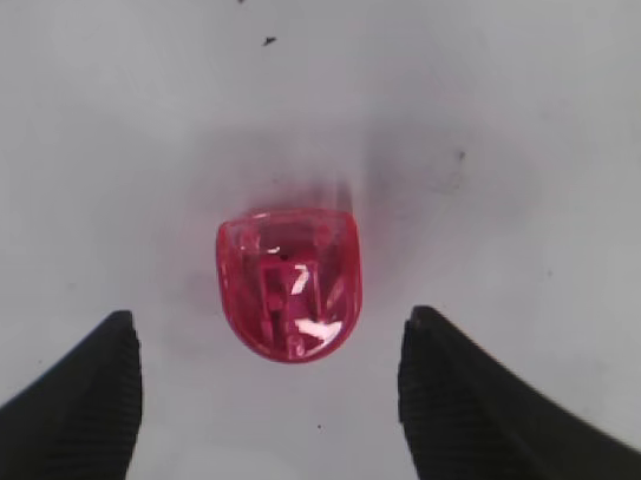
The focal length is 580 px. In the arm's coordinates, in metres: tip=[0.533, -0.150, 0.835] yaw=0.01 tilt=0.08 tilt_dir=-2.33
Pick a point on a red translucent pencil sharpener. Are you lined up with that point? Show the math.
Red translucent pencil sharpener: pixel (289, 276)
Spot straight below the gripper: (270, 258)
Error right in the image ≈ 0.005 m
Error up in the image ≈ -0.005 m
Image right, in the arm's axes = (cos(yaw), sin(yaw)) = (cos(0.01), sin(0.01)) = (1.000, 0.010)
Image up, in the arm's axes = (-sin(yaw), cos(yaw)) = (-0.010, 1.000)
Move = error right * image right + error up * image up = 0.005 * (1.000, 0.010) + (-0.005) * (-0.010, 1.000) = (0.005, -0.005) m
New position = tip + move = (0.533, -0.150) + (0.005, -0.005) = (0.538, -0.155) m
Length of the move = sqrt(0.005^2 + (-0.005)^2) = 0.007 m
Lined up (within 0.02 m)? 0.007 < 0.02, so yes
